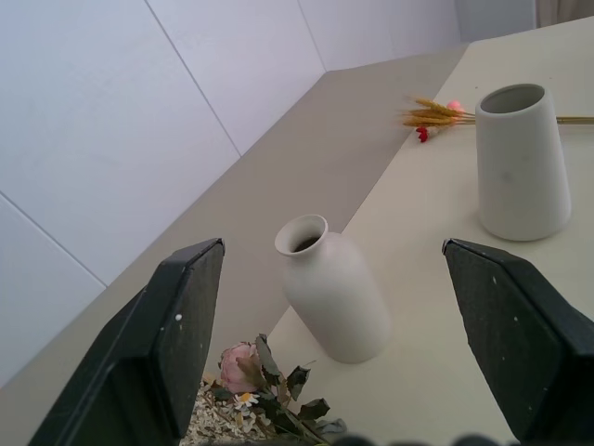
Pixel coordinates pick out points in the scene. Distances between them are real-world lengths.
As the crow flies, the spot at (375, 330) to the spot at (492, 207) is 16.3 cm.
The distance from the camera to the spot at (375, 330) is 32.9 cm.
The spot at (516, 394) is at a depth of 7.2 cm.
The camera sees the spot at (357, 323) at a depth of 31.5 cm.
